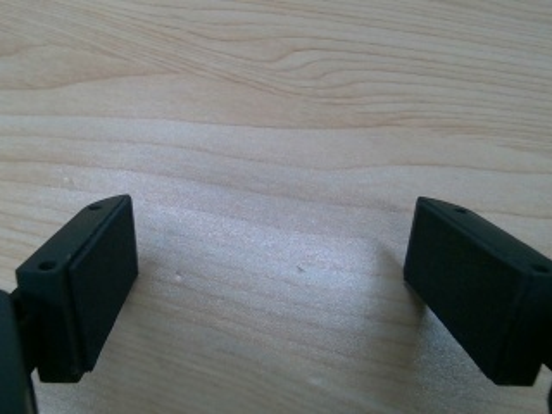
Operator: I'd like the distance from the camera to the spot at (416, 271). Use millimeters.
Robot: 96 mm
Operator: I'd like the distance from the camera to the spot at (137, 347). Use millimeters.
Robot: 90 mm
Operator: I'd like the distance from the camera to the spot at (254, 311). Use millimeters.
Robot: 97 mm
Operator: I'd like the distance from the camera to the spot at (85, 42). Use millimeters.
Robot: 138 mm
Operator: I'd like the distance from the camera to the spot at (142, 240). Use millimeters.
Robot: 103 mm
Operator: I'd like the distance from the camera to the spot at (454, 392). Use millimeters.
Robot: 93 mm
